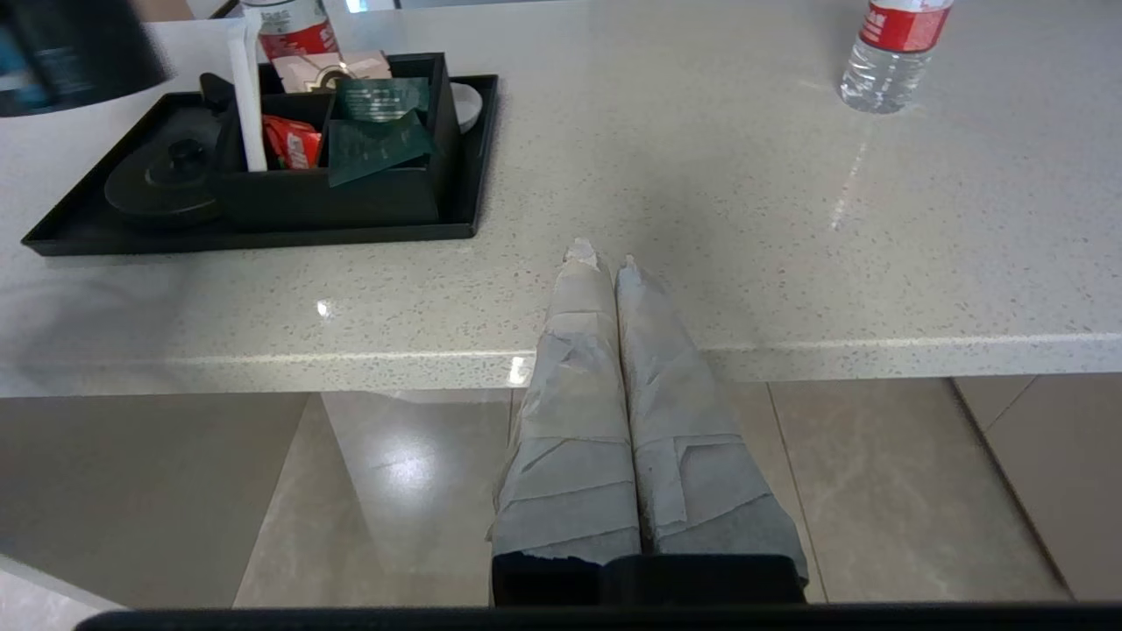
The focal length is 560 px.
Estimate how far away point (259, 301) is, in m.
0.357
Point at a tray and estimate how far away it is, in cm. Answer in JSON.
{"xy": [80, 229], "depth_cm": 41.4}
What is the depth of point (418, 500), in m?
1.119
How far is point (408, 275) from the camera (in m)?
0.367
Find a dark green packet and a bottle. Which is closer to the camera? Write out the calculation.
Dark green packet: pixel (372, 147), depth ≈ 36.9 cm
Bottle: pixel (901, 27), depth ≈ 42.4 cm
Depths: 36.9 < 42.4
Closer: dark green packet
